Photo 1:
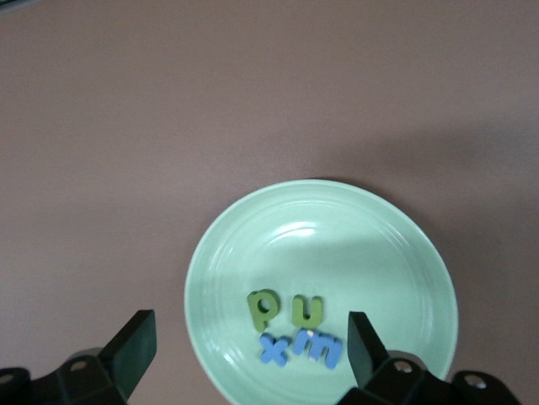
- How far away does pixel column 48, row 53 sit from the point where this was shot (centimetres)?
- Approx. 30.3 centimetres.
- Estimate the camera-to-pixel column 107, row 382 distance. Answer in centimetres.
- Approx. 9.0 centimetres.
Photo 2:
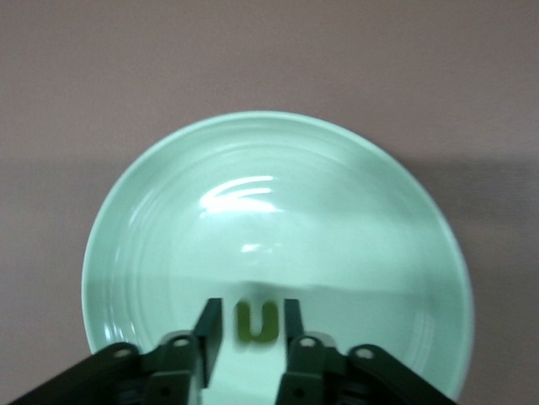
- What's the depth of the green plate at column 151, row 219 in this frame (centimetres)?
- Approx. 18.6 centimetres.
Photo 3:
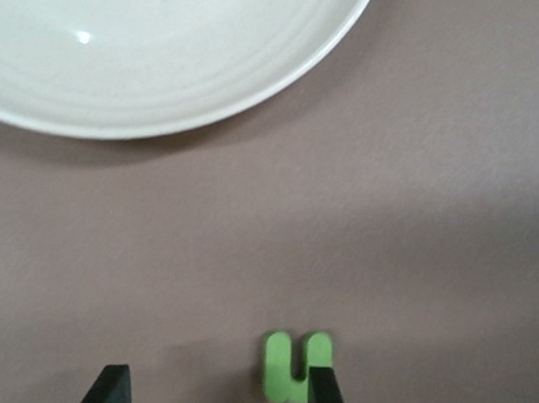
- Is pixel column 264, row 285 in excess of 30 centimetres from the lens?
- Nope.
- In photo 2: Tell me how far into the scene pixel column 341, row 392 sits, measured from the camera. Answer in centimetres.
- Approx. 10.6 centimetres.
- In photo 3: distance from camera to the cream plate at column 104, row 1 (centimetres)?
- Approx. 18.9 centimetres.
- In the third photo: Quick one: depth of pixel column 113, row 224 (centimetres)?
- Approx. 18.5 centimetres.
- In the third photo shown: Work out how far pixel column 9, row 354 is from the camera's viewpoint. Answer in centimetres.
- Approx. 17.6 centimetres.
